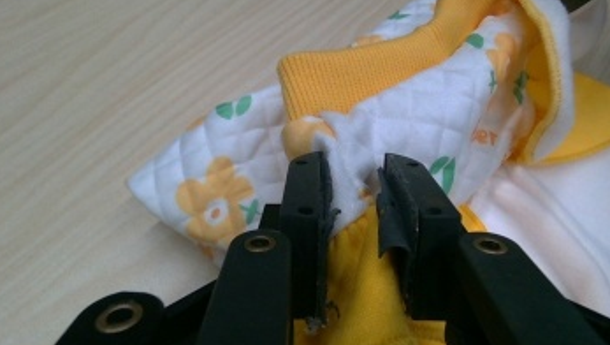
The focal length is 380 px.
**Work out how far the white flowered fabric @ (354, 162) is from point (65, 30).**
Roughly 20.9 centimetres.

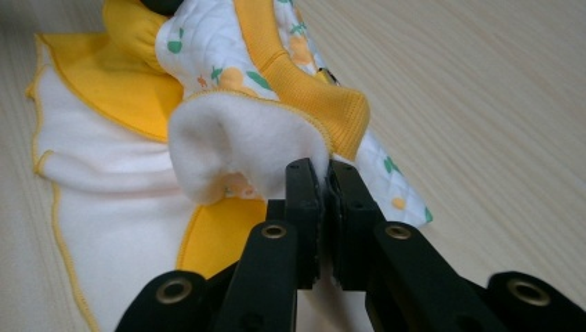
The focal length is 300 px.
**Work out how far the garment @ (250, 139) is from point (134, 174).**
Roughly 10.6 centimetres.

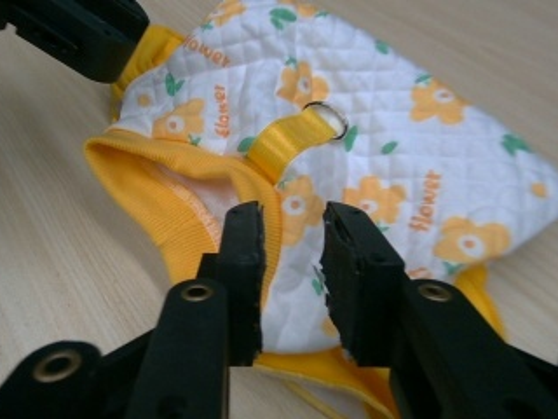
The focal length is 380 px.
**Work out how far the cloth @ (377, 138) is from point (360, 191).**
Roughly 2.8 centimetres.

